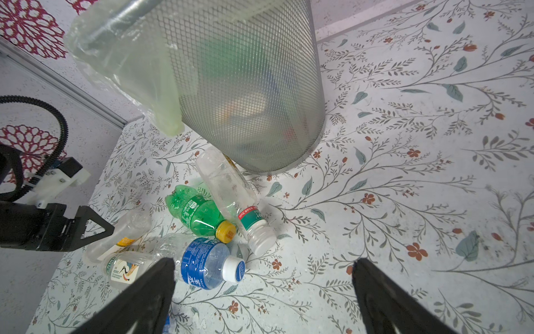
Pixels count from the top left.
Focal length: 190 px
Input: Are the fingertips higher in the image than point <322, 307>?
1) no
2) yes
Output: 2) yes
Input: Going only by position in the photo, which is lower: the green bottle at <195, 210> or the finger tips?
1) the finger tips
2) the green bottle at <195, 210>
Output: 1) the finger tips
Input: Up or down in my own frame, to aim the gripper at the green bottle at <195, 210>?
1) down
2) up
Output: 1) down
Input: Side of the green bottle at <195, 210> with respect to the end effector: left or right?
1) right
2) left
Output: 2) left
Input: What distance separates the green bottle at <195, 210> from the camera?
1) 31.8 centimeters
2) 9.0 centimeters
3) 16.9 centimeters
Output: 1) 31.8 centimeters
